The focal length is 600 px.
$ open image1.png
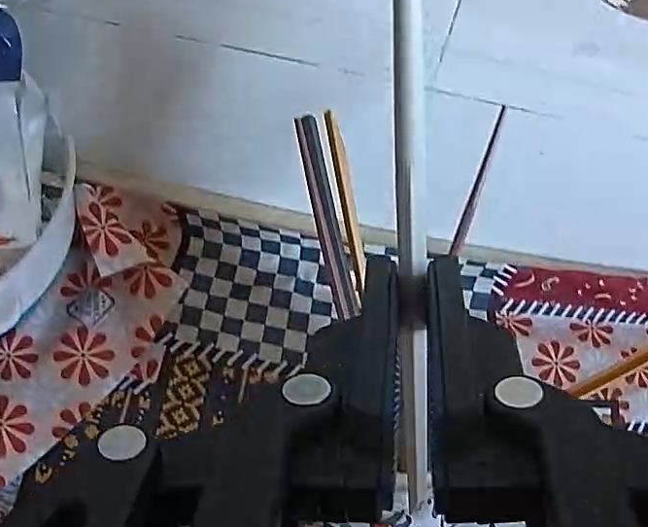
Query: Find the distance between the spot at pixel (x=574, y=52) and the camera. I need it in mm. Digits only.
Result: 292
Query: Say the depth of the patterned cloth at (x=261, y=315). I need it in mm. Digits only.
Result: 427
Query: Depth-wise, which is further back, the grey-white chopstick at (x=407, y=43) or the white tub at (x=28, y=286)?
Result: white tub
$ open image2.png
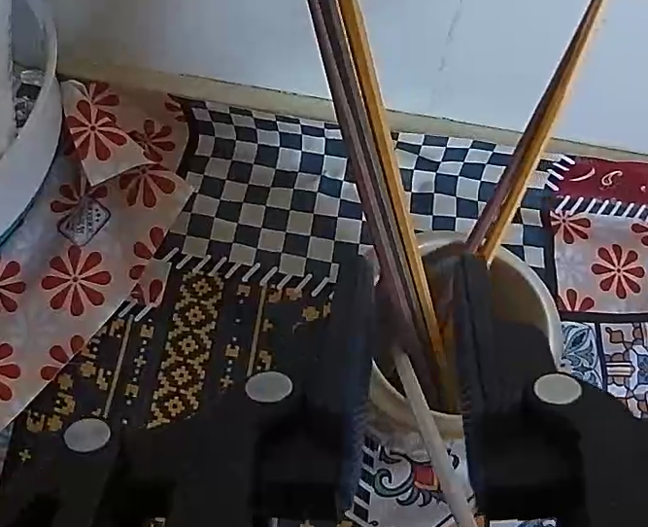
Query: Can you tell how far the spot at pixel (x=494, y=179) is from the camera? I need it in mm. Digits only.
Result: 376
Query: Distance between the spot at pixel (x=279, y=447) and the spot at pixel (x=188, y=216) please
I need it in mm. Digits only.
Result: 298
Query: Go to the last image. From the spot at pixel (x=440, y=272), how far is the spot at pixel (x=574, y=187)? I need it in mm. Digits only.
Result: 164
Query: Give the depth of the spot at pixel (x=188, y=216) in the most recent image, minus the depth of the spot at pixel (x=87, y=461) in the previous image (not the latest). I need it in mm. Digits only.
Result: 288
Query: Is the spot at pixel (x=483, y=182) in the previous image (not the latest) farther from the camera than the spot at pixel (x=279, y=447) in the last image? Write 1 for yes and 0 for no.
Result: 1
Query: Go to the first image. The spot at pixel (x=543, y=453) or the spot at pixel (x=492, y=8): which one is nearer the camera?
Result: spot at pixel (x=543, y=453)
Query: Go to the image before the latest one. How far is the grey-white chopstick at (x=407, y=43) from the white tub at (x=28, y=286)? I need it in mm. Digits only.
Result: 282
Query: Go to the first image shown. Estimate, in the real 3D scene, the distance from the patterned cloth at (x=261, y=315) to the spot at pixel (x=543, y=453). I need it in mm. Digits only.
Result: 364
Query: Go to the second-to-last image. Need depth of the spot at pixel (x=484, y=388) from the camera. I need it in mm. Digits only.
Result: 86
